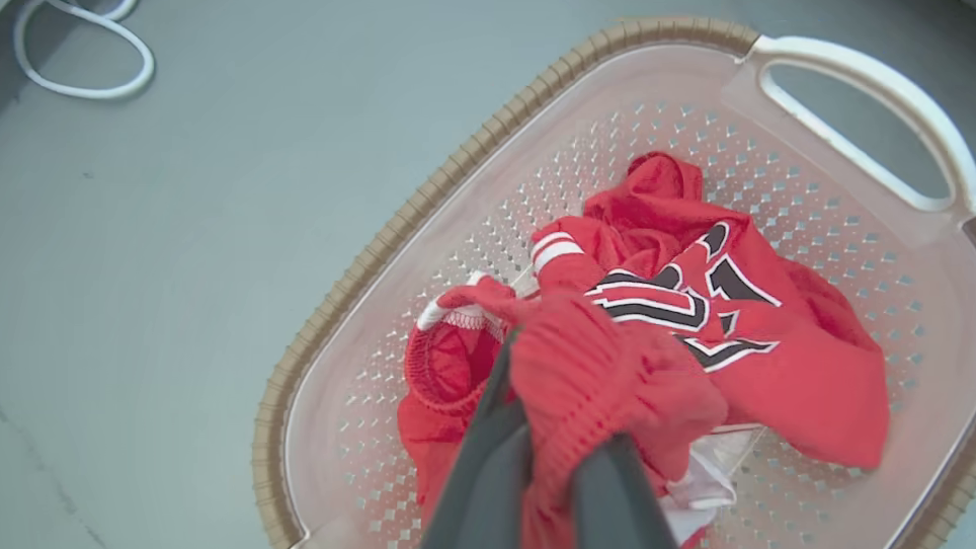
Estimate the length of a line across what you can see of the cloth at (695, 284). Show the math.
Real size ≈ 19.4 cm
Endpoints: (584, 209), (888, 415)
Apparent size = √((888 − 584)² + (415 − 209)²) = 367 px
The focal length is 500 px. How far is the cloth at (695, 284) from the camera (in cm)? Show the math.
Distance = focal length × real size ÷ apparent size = 500 × 19.4 ÷ 367 = 26.4 cm
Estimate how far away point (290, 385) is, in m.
0.21
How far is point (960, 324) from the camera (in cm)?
21.2
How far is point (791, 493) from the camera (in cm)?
24.7
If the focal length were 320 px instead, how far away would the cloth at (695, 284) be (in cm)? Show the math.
Distance = focal length × real size ÷ apparent size = 320 × 19.4 ÷ 367 = 16.9 cm
